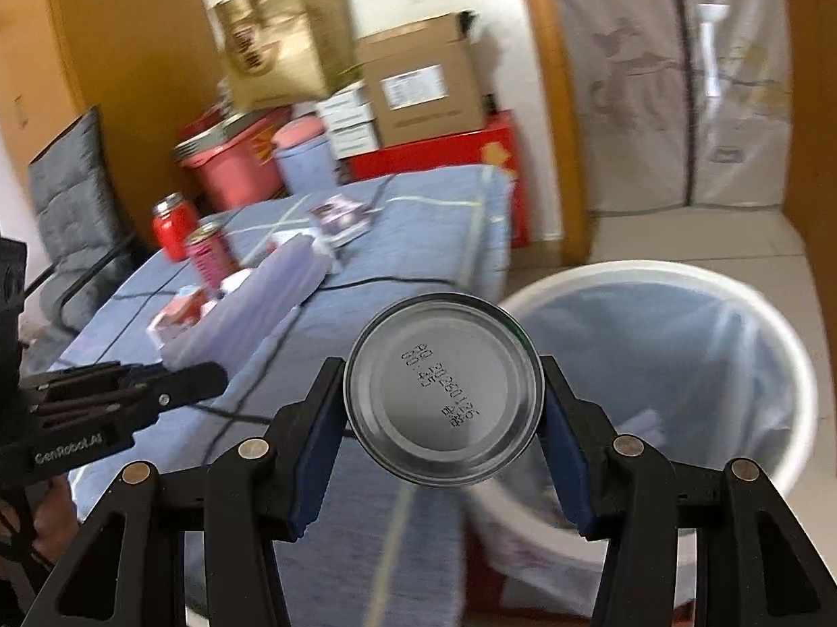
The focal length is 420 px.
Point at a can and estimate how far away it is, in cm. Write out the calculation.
Position in the image: (444, 377)
Endpoints: (344, 389), (544, 389)
Apparent span = 544 − 344 = 200 px
Physical span ≈ 5.2 cm
Distance = focal length × physical span ÷ apparent span = 420 × 5.2 ÷ 200 = 10.9 cm
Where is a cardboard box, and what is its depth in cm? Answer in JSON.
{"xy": [422, 85], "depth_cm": 84.5}
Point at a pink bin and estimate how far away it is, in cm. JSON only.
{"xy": [230, 156], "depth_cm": 93.7}
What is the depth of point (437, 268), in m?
0.384
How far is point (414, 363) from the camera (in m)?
0.105
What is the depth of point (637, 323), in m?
0.317
